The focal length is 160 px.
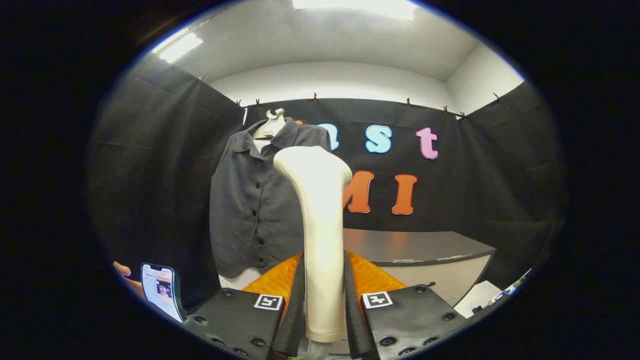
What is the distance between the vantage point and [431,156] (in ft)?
3.471

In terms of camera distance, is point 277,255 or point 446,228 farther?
point 446,228

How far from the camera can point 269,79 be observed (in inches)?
67.87

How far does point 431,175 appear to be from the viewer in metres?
1.053

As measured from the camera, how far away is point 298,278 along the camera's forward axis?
92 millimetres

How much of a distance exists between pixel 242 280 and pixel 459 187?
1.523m

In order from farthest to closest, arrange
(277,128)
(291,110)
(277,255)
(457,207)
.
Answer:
1. (291,110)
2. (457,207)
3. (277,128)
4. (277,255)

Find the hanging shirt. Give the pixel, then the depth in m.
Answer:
(253,200), 0.513 m

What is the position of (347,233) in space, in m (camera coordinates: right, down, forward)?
(0.089, 0.213, 0.618)

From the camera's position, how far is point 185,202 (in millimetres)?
728

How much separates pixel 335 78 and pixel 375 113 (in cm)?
99.8

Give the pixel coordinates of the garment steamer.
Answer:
(320,235)

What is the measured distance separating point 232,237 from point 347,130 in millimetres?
1108

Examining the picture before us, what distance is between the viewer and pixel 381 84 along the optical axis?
1.518 meters

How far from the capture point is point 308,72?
1647 mm

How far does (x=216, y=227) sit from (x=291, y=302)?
22.99 inches

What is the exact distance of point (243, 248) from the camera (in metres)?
0.472

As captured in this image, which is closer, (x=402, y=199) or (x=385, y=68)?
(x=402, y=199)

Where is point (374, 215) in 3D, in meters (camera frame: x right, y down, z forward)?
(0.357, 0.234, 1.116)
